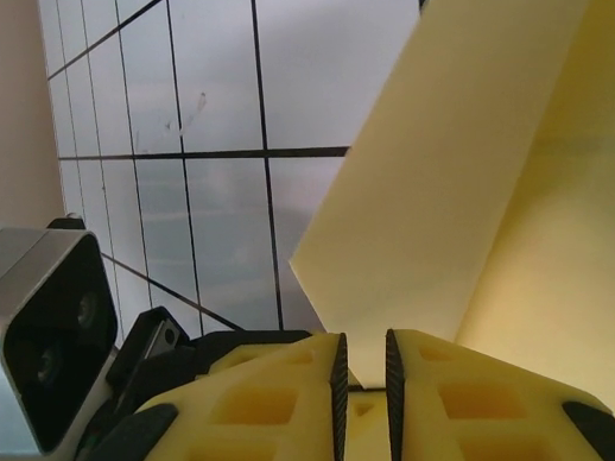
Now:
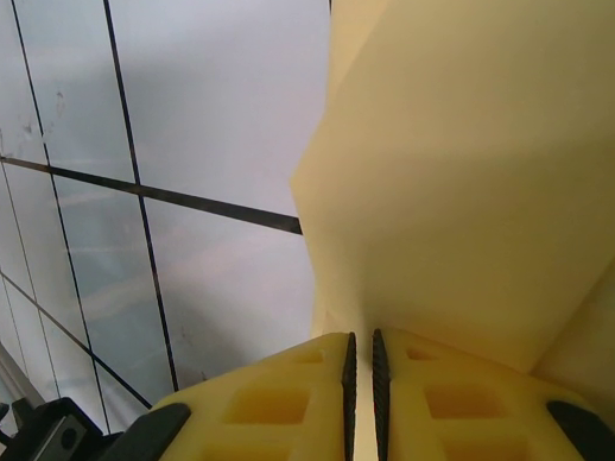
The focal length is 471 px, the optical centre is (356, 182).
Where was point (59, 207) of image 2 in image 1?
[187, 184]
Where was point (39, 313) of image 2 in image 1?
[149, 284]
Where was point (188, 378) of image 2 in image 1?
[291, 296]
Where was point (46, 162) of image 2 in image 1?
[180, 150]
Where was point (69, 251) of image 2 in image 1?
[191, 220]
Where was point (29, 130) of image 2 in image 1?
[167, 127]
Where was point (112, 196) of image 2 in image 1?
[239, 164]
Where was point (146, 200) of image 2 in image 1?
[271, 160]
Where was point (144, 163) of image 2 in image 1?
[272, 132]
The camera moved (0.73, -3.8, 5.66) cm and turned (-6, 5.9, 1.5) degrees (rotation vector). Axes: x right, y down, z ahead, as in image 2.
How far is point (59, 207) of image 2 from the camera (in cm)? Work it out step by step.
Same point in image 1: (187, 184)
Lens distortion: small
With the camera's turn undone = (187, 184) rotated by (6, -5.9, -1.5) degrees = (128, 139)
Parallax in x = 128 - 59 = 69 px
Pixels from centre = 128 - 356 = -228 px
Depth = (focal length * move right - pixels from centre * move ahead) / parallax = (471 * 0.73 - (-228) * 5.66) / 69 = (343.83 - (-1290.48)) / 69 = 1634.31 / 69 = 23.7 cm
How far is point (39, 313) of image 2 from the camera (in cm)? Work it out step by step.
Same point in image 1: (149, 284)
Lens distortion: small
With the camera's turn undone = (149, 284) rotated by (6, -5.9, -1.5) degrees = (95, 243)
Parallax in y = 243 - 313 = -70 px
Pixels from centre = 243 - 182 = 61 px
Depth = (focal length * move down - pixels from centre * move ahead) / parallax = (471 * (-3.8) - 61 * 5.66) / (-70) = (-1789.8 - 345.26) / (-70) = -2135.06 / (-70) = 30.5 cm
